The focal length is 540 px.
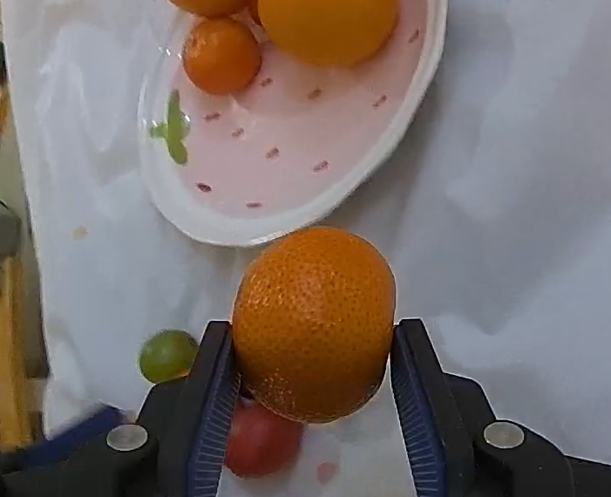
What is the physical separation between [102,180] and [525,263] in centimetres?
27.3

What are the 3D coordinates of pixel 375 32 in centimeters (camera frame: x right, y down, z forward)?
(3.0, -9.1, 21.3)

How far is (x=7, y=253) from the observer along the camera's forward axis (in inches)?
67.75

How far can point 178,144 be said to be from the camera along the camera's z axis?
0.30 metres

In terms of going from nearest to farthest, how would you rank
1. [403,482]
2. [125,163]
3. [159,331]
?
[403,482] → [159,331] → [125,163]

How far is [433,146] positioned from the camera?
19.7 cm

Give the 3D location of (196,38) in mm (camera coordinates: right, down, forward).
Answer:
(-59, -111, 267)

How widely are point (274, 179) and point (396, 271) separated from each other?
0.282 feet

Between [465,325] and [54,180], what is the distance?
309 millimetres

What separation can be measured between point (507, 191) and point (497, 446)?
116 millimetres

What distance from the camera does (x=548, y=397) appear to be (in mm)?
154

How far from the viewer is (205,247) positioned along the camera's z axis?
0.28 metres

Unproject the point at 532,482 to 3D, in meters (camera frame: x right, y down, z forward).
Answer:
(0.033, 0.036, 0.070)

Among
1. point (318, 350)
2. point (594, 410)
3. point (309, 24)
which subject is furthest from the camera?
point (309, 24)

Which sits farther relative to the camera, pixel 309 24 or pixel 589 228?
pixel 309 24

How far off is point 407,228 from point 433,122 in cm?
4.2

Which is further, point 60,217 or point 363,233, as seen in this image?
point 60,217

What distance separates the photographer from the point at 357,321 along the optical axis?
11.2 cm

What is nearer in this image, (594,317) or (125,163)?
(594,317)

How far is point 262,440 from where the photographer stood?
0.22 metres

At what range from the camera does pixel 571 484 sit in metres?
0.07

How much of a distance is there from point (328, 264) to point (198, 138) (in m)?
0.20

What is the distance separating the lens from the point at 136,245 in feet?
1.02
